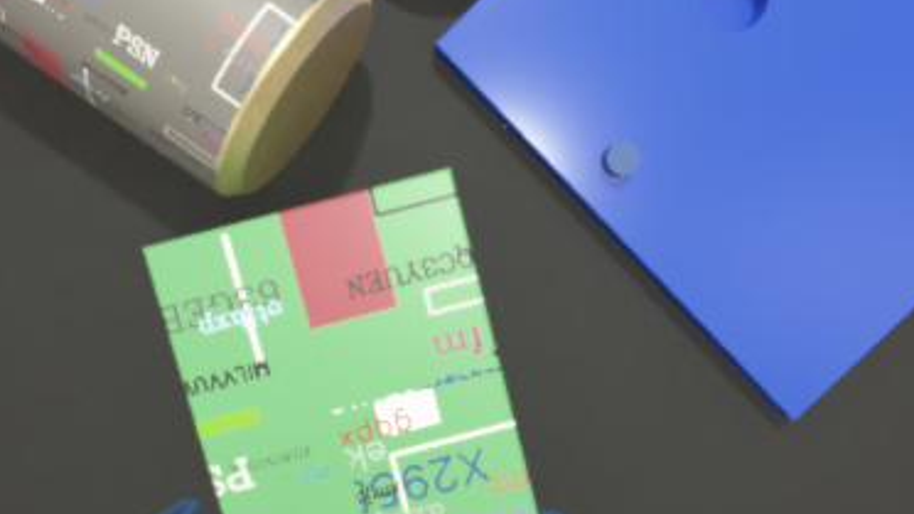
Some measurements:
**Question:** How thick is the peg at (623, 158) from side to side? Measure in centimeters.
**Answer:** 1.0

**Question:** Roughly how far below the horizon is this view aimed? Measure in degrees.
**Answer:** 85

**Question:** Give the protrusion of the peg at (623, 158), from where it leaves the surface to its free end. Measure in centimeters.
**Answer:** 0.7

